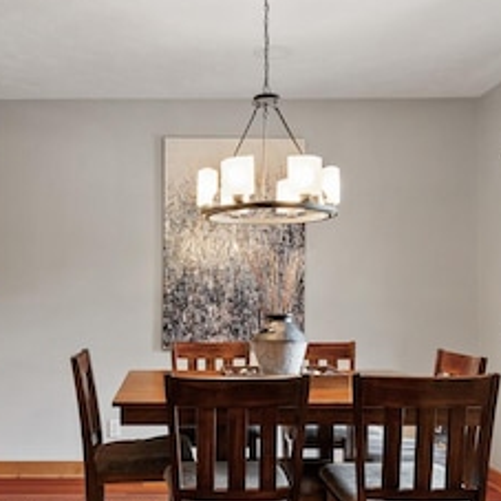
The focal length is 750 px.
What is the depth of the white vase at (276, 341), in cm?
324.6
